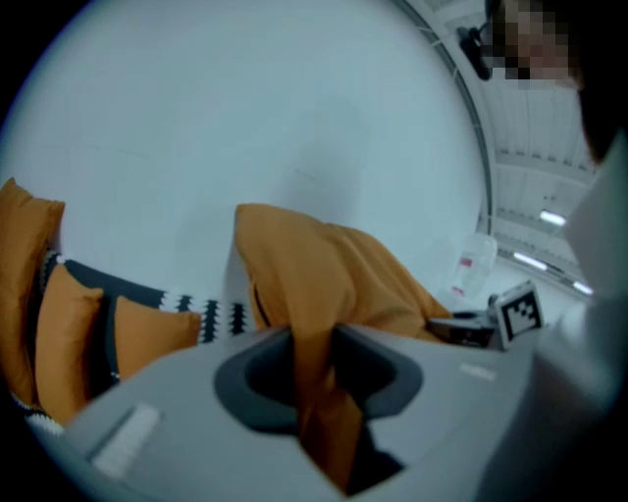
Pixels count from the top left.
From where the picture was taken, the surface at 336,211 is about 398 millimetres away.
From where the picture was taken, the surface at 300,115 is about 283 millimetres away.
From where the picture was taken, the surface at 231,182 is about 271 millimetres away.
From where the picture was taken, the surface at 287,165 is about 309 millimetres away.
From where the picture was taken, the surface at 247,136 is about 254 millimetres away.
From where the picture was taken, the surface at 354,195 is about 411 millimetres away.
